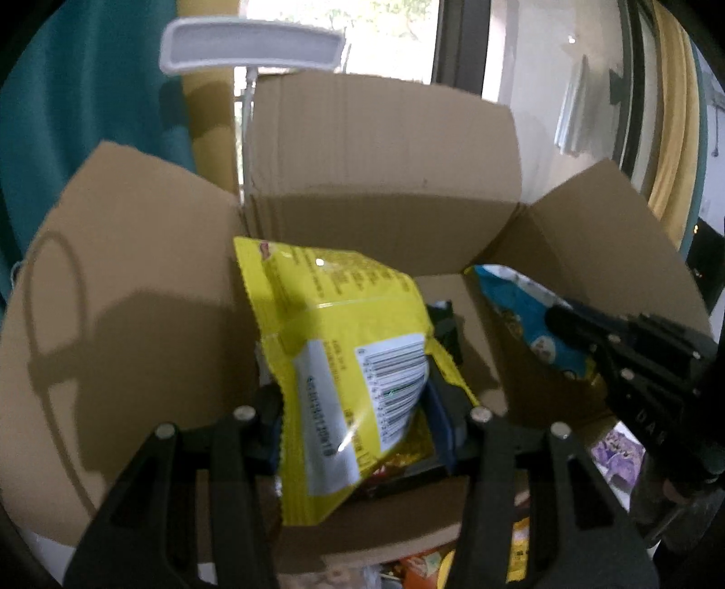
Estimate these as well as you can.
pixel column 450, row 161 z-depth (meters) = 0.22
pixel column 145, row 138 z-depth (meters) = 0.17
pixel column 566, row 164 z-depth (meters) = 1.32
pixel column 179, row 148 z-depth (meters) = 0.19
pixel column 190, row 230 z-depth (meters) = 0.14
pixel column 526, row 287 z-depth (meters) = 0.15
